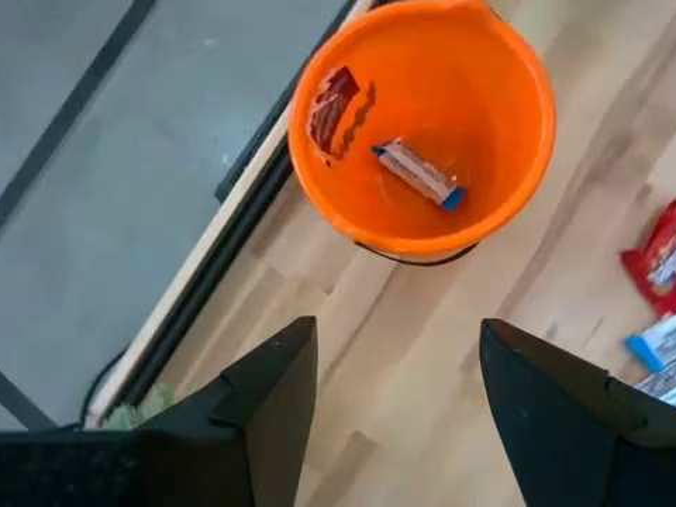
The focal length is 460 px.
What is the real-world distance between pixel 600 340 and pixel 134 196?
1.383 m

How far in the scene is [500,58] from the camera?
29.7 cm

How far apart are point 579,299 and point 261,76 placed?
1.240m

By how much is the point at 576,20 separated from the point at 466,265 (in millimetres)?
245

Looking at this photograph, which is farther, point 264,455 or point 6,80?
point 6,80

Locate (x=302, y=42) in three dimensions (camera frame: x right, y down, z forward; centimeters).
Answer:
(-10.6, -63.0, 137.2)

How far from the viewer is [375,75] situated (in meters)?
0.349

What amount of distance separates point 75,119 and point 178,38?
1.400 feet

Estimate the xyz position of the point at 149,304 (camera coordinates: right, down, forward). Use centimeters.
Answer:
(-55.8, 15.3, 138.0)

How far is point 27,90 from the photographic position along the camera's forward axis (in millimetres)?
1569

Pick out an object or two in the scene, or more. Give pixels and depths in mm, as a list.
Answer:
- orange pail [424, 128]: 400 mm
- red candy [334, 104]: 340 mm
- blue-tipped bar [418, 173]: 391 mm

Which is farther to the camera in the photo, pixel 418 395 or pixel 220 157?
pixel 220 157

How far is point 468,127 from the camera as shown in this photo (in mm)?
378

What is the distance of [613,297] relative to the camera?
372 millimetres

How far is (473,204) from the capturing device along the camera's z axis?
377 mm

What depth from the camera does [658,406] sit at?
64 mm

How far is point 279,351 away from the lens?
0.085 m

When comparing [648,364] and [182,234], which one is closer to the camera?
[648,364]
